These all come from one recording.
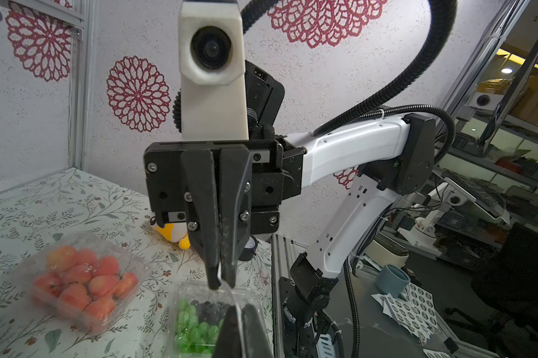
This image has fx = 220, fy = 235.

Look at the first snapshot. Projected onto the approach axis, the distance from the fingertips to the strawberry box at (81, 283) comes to 8 inches.
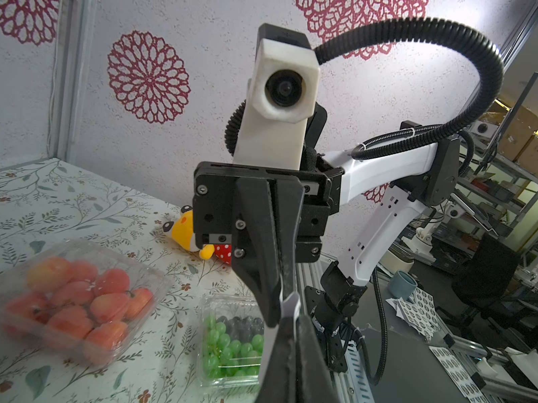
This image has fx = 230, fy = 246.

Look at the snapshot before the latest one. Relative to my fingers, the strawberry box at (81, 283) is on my left.
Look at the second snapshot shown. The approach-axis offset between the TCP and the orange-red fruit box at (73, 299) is 5 inches.
